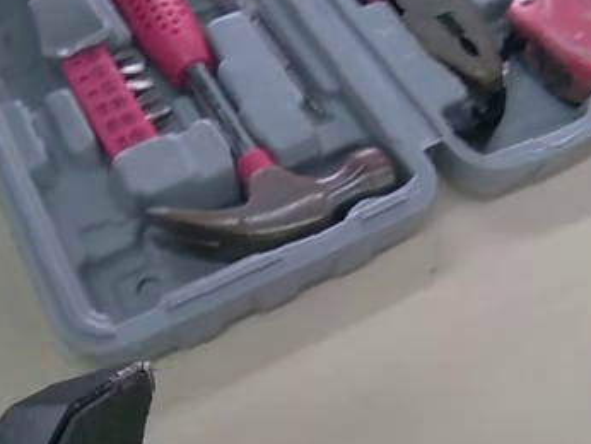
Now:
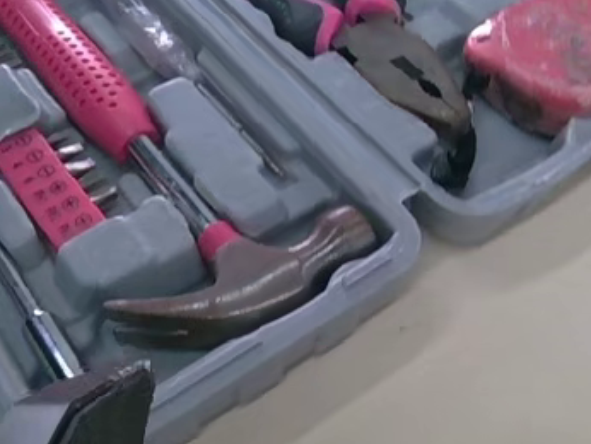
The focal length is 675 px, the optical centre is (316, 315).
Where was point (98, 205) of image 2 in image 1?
[152, 123]
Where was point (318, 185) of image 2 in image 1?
[352, 125]
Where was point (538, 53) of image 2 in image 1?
[578, 22]
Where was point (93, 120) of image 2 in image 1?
[155, 44]
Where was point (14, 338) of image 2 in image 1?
[69, 231]
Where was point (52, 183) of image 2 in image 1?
[113, 98]
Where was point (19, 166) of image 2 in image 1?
[85, 80]
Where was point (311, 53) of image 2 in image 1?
[363, 1]
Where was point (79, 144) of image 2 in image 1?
[141, 64]
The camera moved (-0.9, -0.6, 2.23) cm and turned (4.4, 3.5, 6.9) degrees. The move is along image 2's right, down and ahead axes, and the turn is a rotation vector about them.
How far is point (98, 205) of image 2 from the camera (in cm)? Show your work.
In image 1: (152, 123)
Lens distortion: small
With the camera's turn undone = (152, 123) rotated by (-4.4, -3.5, -6.9) degrees = (92, 198)
Shift in y = 198 - 205 = -7 px, too small to triangulate
Estimated depth ~ 19.7 cm
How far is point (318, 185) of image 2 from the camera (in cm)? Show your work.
In image 1: (352, 125)
Lens distortion: small
With the camera's turn undone = (352, 125) rotated by (-4.4, -3.5, -6.9) degrees = (291, 179)
Shift in x = 291 - 318 = -27 px
Pixels from centre = 291 - 316 = -25 px
Depth = (focal length * move right - pixels from centre * move ahead) / shift = (675 * (-0.9) - (-25) * 2.23) / (-27) = (-607.5 - (-55.75)) / (-27) = -551.75 / (-27) = 20.4 cm
